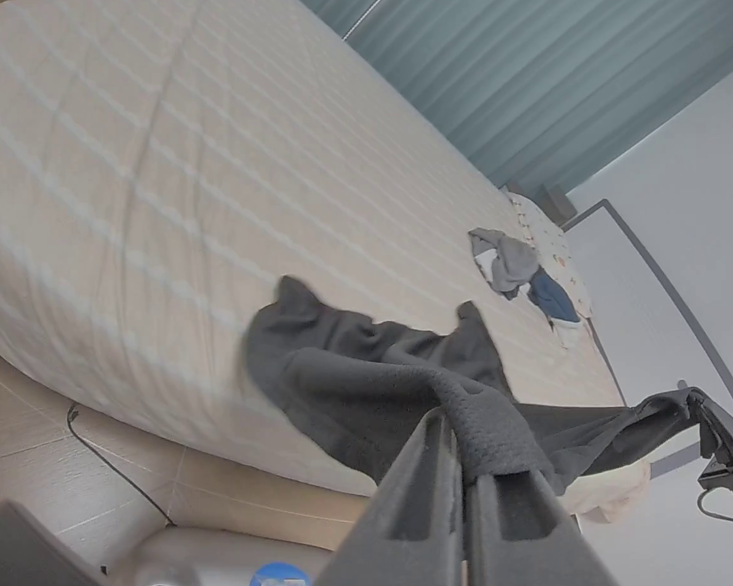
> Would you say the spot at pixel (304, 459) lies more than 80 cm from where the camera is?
No.
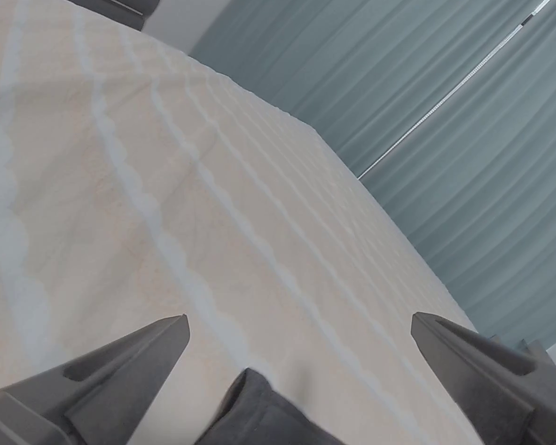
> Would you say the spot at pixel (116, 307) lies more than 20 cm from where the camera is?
No.
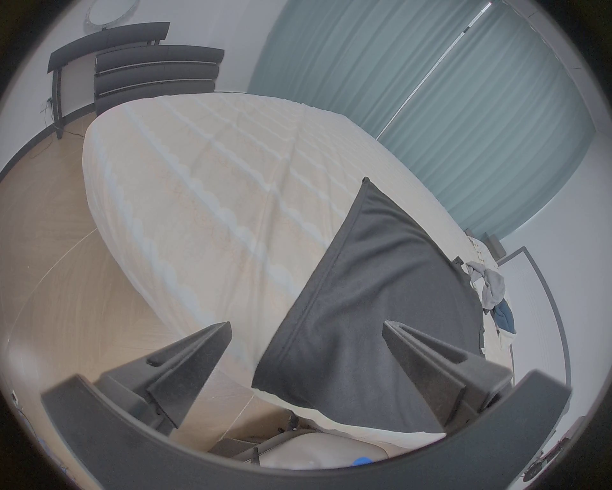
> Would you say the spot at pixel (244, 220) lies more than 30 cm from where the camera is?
No.
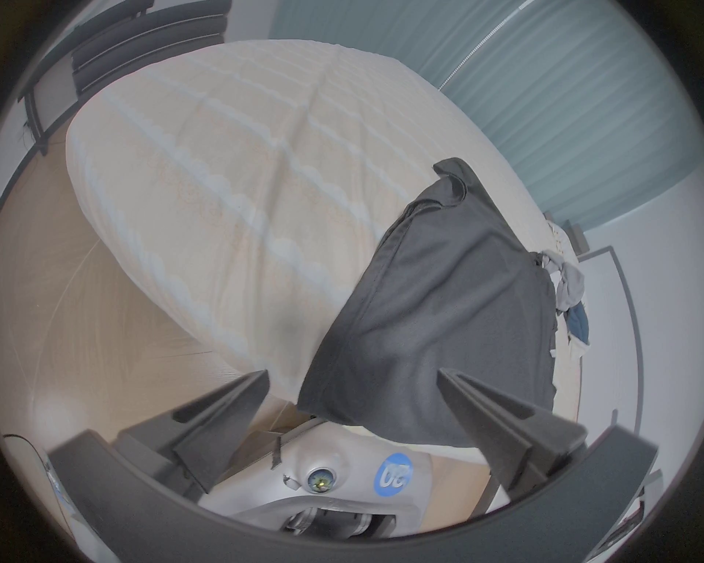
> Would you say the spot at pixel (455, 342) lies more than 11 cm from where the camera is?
Yes.
